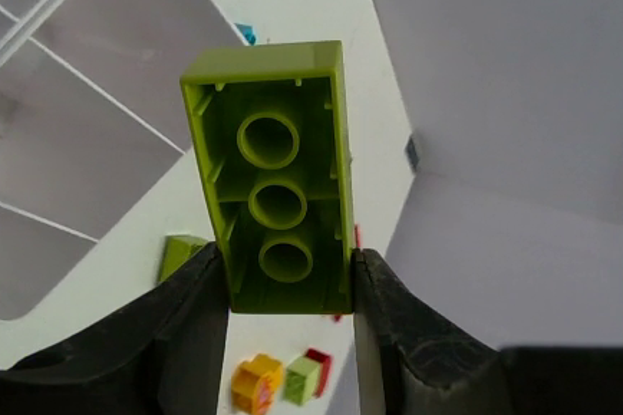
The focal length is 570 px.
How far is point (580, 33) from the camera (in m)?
0.584
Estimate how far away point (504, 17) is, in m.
0.610
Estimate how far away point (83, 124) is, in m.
0.258
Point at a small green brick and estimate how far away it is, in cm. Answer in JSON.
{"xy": [302, 376], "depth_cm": 72.1}
